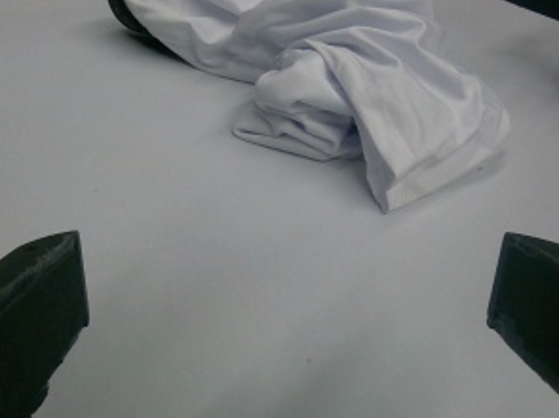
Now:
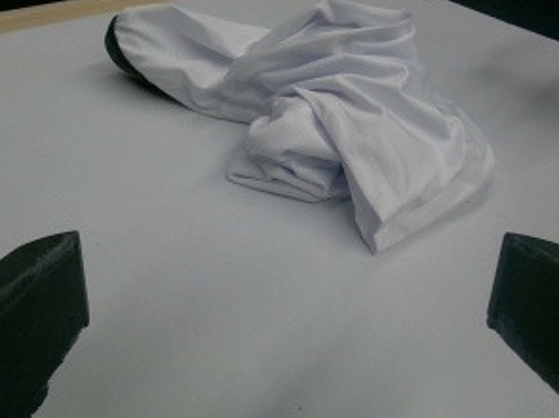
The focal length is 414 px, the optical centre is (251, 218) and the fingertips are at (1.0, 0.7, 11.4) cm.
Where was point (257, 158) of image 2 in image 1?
[265, 112]
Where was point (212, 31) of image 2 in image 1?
out of view
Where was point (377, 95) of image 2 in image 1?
[393, 49]
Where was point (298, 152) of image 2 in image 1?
[309, 103]
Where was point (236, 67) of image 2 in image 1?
[245, 20]
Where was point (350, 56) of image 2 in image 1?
[365, 8]
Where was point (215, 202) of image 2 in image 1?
[220, 157]
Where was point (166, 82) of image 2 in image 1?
[170, 37]
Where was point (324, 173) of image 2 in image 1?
[335, 130]
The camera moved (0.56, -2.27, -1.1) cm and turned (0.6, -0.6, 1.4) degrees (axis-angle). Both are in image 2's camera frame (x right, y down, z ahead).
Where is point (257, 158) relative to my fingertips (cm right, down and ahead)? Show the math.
Match in image 1: (265, 112)
Lens distortion: small
Corrected for the turn = (265, 112) rotated by (-0.6, 0.6, -1.4) degrees = (267, 116)
Disparity in y = 116 - 158 = -42 px
Pixels from centre = 116 - 218 = -102 px
Depth = (focal length × move down - pixels from centre × move ahead) / disparity = (414 × (-2.27) - (-102) × (-1.1)) / (-42) = (-939.78 - 112.2) / (-42) = -1051.98 / (-42) = 25.0 cm
Right of the camera = (x - centre x) × depth / focal length = (257 - 251) × 25.0 / 414 = 0.4 cm
Down from the camera = (y - centre y) × depth / focal length = (158 - 218) × 25.0 / 414 = -3.6 cm
From the fingertips = (right, down, depth) - fingertips = (0.4, -3.6, 25.0) - (1.0, 0.7, 11.4) = (-0.6, -4.3, 13.6) cm
Would closing now pinch that exact spot? no
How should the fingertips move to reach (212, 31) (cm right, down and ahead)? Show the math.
Match in image 1: out of view, so can't triangulate
Estimated depth ≈ 30.0 cm
Right of the camera ≈ -2.9 cm
Down from the camera ≈ -13.7 cm
From the fingertips = (right, down, depth) - fingertips = (-2.9, -13.7, 30.0) - (1.0, 0.7, 11.4) = (-3.9, -14.4, 18.6) cm
Would closing now pinch that exact spot? no
